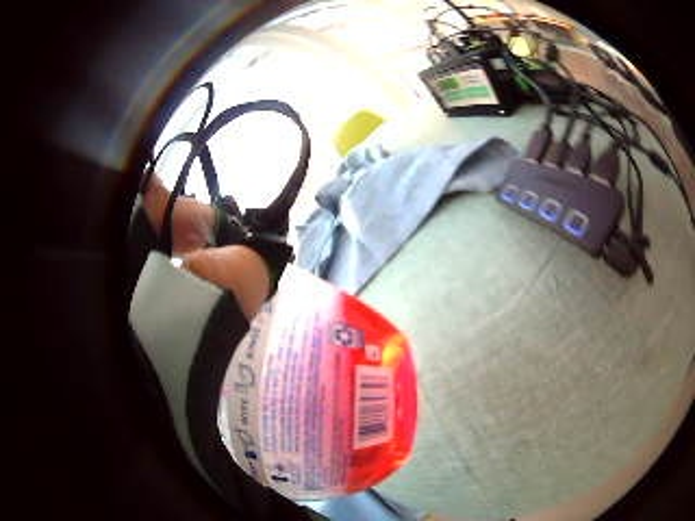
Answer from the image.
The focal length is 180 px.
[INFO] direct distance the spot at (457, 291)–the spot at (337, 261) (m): 0.200
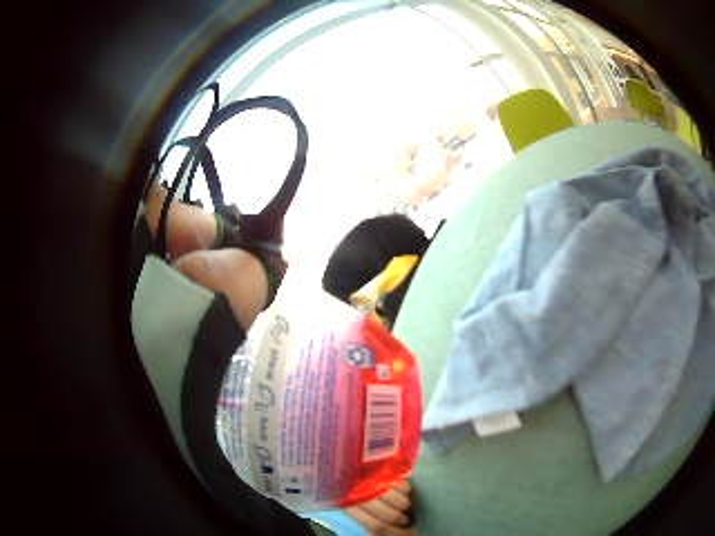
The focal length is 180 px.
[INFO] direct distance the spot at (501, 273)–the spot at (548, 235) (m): 0.060
